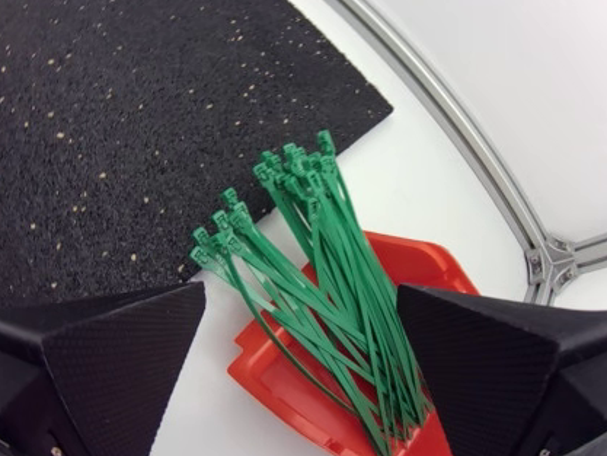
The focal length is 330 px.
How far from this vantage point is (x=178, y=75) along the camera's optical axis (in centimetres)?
27.9

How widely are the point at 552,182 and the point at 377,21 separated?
36.1 cm

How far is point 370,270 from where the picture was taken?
0.770 ft

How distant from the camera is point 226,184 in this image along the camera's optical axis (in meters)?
0.27

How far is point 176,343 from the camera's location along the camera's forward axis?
8.8cm

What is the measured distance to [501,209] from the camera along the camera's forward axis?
1.489 ft

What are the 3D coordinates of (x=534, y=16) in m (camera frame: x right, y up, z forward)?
(0.294, 0.260, 0.276)

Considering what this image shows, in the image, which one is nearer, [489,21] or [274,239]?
[274,239]

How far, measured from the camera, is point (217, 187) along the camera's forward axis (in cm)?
27.0

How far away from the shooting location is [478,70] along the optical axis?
0.39 m

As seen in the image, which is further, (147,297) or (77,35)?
(77,35)

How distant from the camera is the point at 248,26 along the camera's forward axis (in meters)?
0.33

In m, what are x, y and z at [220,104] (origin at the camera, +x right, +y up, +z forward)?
(-0.079, 0.116, 0.290)

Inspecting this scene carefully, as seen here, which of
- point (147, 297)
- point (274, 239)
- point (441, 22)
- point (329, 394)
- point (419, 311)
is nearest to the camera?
point (147, 297)

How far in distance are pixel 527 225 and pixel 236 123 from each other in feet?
1.48

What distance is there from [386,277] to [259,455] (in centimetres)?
18.7

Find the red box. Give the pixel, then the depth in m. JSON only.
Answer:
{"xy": [428, 268], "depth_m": 0.216}

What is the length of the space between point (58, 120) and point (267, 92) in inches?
8.13
